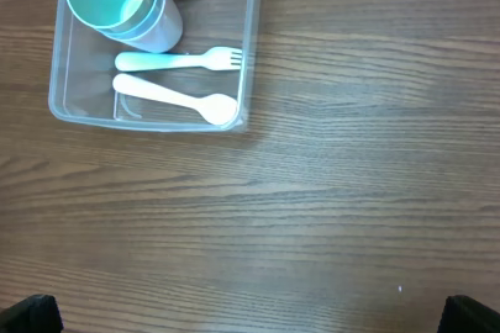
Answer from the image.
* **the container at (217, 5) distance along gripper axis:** 0.41 metres
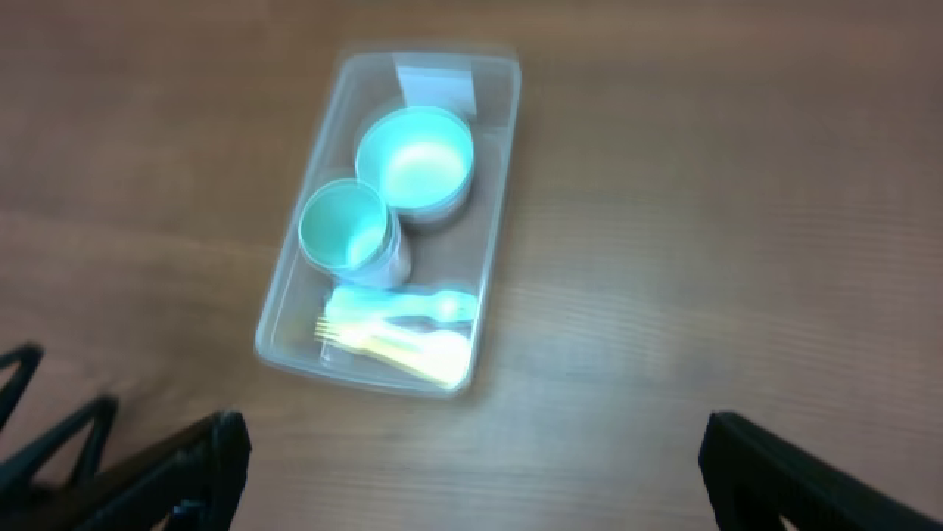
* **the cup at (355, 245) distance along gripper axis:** 0.34 metres
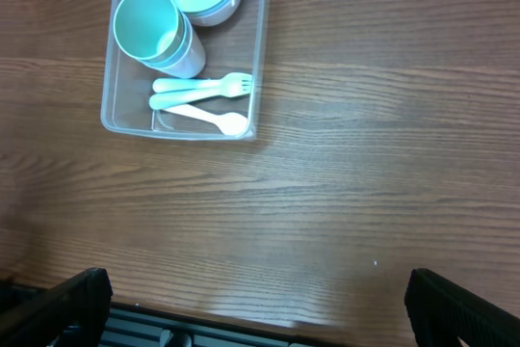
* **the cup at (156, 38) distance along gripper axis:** 0.35 metres
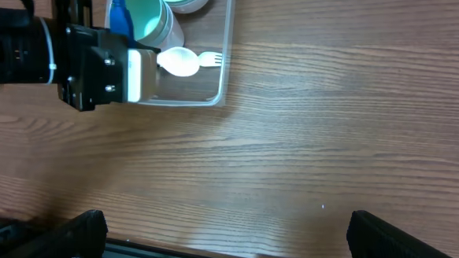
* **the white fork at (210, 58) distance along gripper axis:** 0.37 metres
